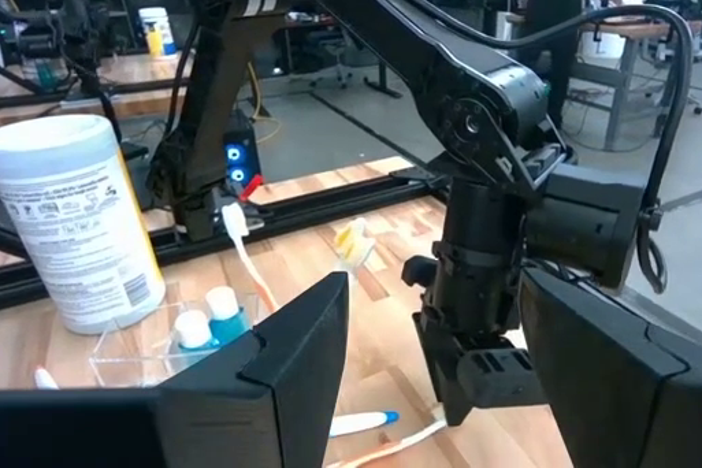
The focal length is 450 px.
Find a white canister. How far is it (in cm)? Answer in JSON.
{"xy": [54, 164], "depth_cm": 39.2}
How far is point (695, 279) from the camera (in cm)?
190.7
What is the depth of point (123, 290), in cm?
46.8
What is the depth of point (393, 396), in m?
0.402
